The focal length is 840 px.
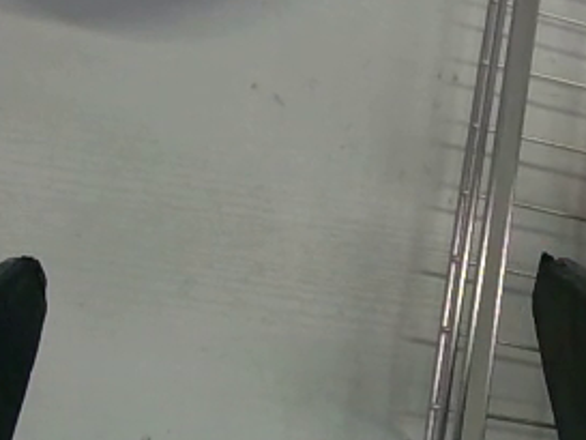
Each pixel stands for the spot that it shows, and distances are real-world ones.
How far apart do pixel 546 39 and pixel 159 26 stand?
18.3 cm

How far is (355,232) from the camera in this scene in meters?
0.363

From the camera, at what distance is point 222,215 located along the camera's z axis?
353 millimetres

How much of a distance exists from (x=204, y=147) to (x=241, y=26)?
57 mm

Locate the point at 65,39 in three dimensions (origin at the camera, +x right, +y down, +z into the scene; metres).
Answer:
(-0.095, -0.076, 0.351)

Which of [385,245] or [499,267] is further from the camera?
[385,245]

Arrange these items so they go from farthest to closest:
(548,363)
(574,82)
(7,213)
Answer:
(574,82), (7,213), (548,363)

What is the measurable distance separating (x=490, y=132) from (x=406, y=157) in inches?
1.60

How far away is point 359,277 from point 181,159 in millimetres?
91

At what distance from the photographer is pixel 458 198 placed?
0.374m

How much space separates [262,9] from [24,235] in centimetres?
14.0

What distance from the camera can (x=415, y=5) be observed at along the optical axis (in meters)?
0.385

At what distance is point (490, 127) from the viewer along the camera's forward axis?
375mm

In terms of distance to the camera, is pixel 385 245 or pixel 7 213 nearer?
pixel 7 213

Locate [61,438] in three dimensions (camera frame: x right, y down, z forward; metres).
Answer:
(-0.089, 0.083, 0.328)

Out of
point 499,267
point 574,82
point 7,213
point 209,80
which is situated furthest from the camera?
point 574,82

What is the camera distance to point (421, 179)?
372 mm

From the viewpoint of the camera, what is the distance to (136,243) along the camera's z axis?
1.129ft

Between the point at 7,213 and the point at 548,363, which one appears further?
the point at 7,213

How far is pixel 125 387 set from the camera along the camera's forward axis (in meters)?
0.335

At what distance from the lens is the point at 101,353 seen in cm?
33.5

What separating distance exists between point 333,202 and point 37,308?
220mm

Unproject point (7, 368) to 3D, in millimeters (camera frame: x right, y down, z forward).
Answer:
(-45, 23, 136)
